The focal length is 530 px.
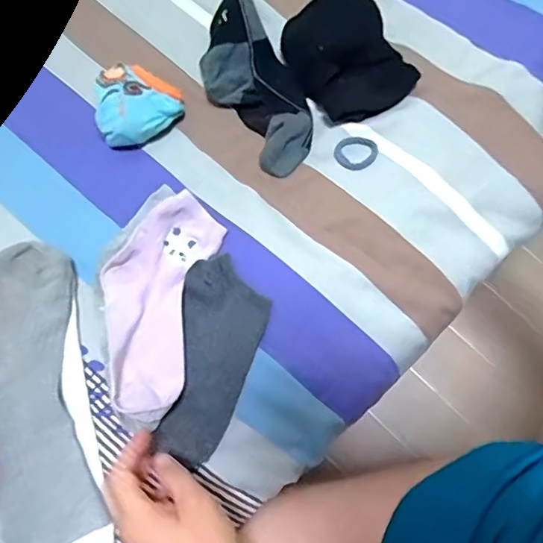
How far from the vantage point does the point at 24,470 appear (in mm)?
430

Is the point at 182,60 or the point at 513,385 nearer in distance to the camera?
the point at 182,60

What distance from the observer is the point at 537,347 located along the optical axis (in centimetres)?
107.5

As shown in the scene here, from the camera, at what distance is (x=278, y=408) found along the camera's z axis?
461 millimetres

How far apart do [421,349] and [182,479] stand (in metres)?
0.260

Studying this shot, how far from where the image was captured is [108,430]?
43.9 centimetres

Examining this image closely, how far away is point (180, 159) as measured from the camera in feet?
1.739

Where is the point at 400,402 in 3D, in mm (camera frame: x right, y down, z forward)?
(247, 249, 1006)

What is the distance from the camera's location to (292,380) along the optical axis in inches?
18.44

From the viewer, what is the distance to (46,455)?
43.4 cm

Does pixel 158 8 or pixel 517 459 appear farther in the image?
pixel 158 8

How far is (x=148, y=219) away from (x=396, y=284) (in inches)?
9.22

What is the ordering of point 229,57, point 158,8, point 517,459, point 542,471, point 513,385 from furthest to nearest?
point 513,385, point 158,8, point 229,57, point 517,459, point 542,471

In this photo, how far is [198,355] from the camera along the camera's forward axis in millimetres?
463

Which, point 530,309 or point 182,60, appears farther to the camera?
point 530,309

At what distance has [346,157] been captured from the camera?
0.511 m

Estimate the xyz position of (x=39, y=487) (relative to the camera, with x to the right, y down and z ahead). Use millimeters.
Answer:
(-189, 175, 429)

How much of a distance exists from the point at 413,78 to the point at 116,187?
0.314 metres

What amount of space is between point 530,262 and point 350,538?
80.5 centimetres

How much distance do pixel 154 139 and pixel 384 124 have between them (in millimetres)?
230

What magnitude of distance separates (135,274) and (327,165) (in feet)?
0.690

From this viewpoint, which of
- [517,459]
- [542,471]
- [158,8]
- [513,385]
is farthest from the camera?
[513,385]

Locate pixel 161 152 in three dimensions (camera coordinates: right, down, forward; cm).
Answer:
(-11.1, -12.0, 53.3)
